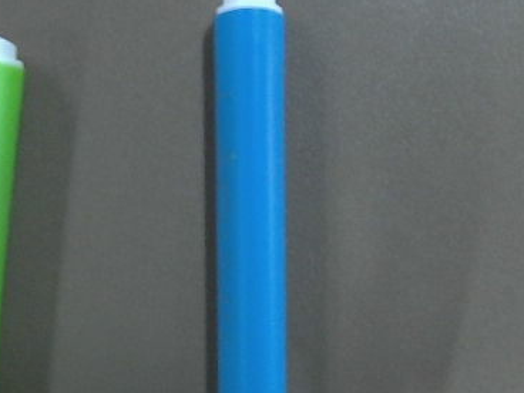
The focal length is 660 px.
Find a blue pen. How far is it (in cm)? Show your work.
Position in the image: (249, 16)
Edge pixels: (217, 246), (284, 246)
Size in pixels = 284 − 217 = 67 px
Actual size ≈ 1.5 cm
Distance = focal length × actual size ÷ size in pixels = 660 × 1.5 ÷ 67 = 14.8 cm
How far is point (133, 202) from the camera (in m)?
0.156
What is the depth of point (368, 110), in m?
0.158
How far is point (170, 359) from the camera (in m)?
0.156
